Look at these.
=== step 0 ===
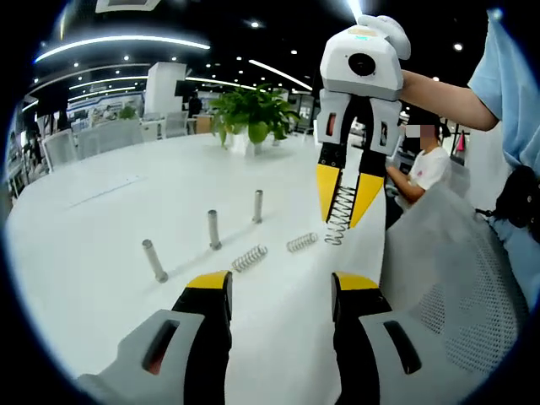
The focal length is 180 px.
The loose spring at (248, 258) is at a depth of 0.226 m.
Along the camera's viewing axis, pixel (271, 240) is 0.271 m out.
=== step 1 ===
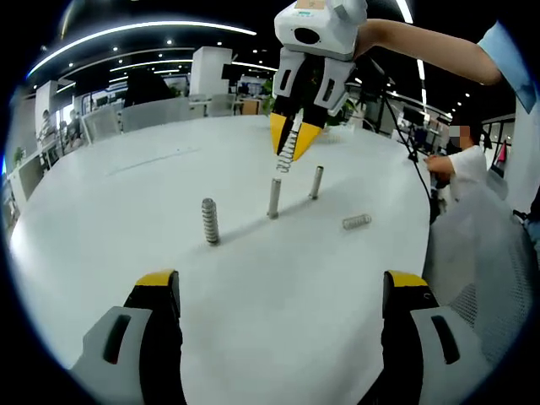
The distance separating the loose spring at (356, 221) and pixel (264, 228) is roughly 0.137 m.
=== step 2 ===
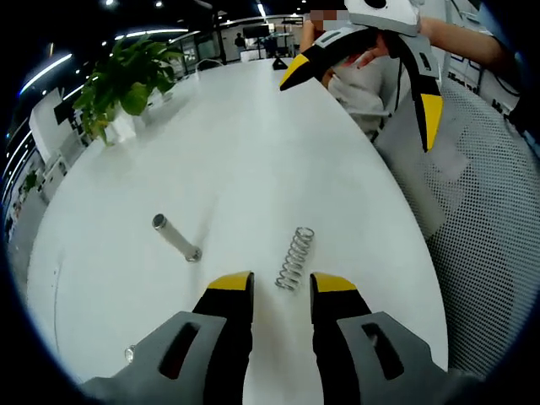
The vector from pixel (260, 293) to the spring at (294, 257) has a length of 0.039 m.
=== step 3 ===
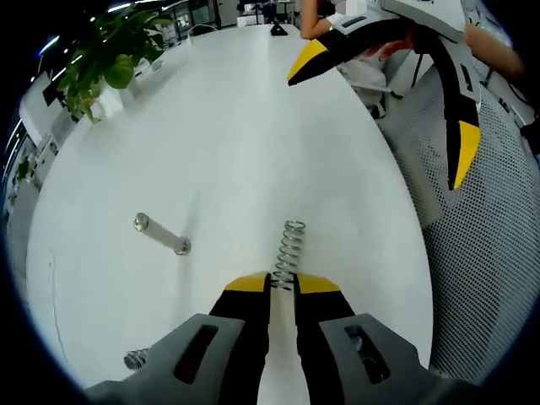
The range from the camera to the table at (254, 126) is 0.205 m.
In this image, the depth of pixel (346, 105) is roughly 0.232 m.
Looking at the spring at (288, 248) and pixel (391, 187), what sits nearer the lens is the spring at (288, 248).
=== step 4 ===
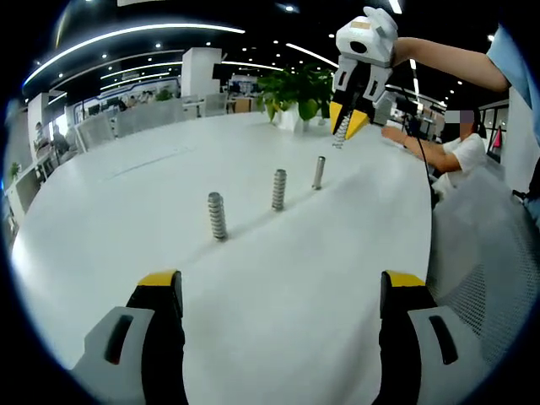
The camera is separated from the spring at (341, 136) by 0.239 m.
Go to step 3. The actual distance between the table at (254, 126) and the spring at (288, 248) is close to 0.149 m.
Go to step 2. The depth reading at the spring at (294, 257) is 0.135 m.
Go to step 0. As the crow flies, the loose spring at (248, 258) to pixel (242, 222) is 0.089 m.
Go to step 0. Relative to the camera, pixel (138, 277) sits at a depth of 0.156 m.
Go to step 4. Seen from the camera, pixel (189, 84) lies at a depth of 3.903 m.
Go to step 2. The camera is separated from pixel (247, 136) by 0.272 m.
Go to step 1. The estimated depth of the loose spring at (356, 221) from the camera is 0.249 m.
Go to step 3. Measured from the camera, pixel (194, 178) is 0.169 m away.
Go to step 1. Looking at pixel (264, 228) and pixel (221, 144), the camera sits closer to pixel (264, 228).
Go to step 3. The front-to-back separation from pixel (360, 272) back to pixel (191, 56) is 0.346 m.
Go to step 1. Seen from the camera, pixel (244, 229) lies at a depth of 0.225 m.
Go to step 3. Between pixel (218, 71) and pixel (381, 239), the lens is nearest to pixel (381, 239).
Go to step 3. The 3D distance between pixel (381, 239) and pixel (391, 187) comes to 0.060 m.
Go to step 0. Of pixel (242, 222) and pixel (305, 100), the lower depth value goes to pixel (242, 222).
